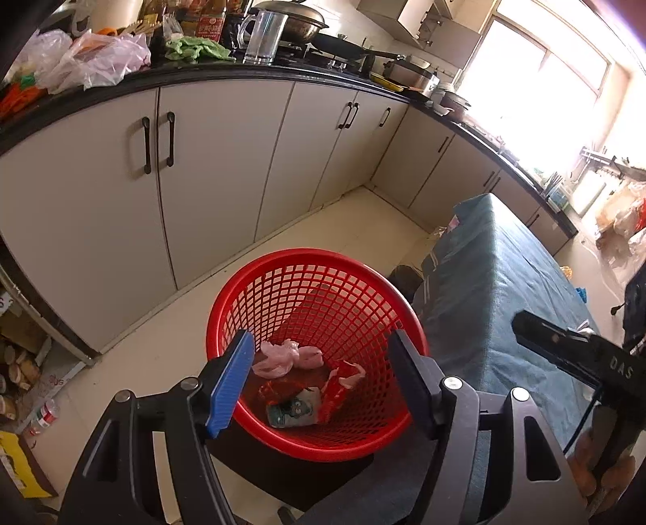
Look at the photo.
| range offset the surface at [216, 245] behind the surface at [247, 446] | 21.8 inches |
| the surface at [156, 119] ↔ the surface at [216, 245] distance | 20.6 inches |
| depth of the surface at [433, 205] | 62.0 inches |
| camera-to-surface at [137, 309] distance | 24.8 inches |
